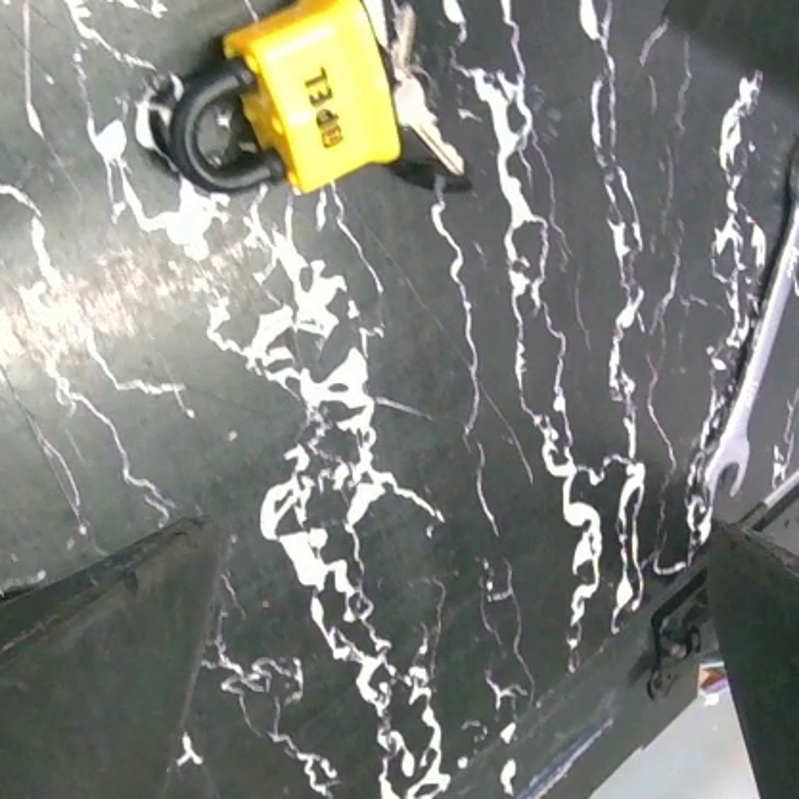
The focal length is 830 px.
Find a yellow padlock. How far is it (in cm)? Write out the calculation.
Pixel: (303, 69)
Endpoints: (169, 141), (385, 62)
Span in the image = √((385 - 169)² + (141 - 62)²) = 230 px
Real span ≈ 6.4 cm
Depth = focal length × real span / span in the image = 830 × 6.4 / 230 = 23.1 cm
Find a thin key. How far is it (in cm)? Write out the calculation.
Pixel: (416, 117)
Endpoints: (398, 81), (448, 173)
Span in the image = √((448 - 398)² + (173 - 81)²) = 105 px
Real span ≈ 3.3 cm
Depth = focal length × real span / span in the image = 830 × 3.3 / 105 = 26.1 cm
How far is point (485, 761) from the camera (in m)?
0.45
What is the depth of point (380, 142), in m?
0.25
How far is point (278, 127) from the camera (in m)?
0.23
